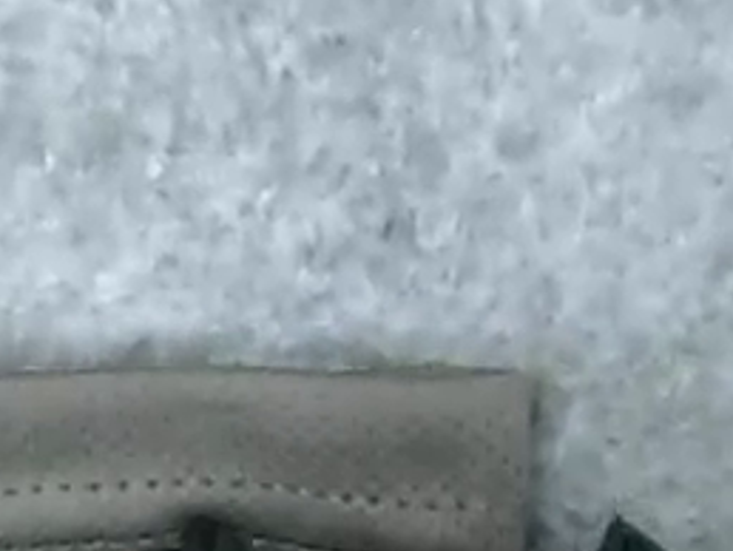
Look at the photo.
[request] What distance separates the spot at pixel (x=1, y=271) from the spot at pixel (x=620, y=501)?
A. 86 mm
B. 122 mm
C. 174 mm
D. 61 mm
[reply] D.
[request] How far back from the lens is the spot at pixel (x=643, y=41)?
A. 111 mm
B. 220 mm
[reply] A.
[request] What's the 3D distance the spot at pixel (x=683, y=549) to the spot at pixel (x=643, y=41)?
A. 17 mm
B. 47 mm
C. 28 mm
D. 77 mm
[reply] B.
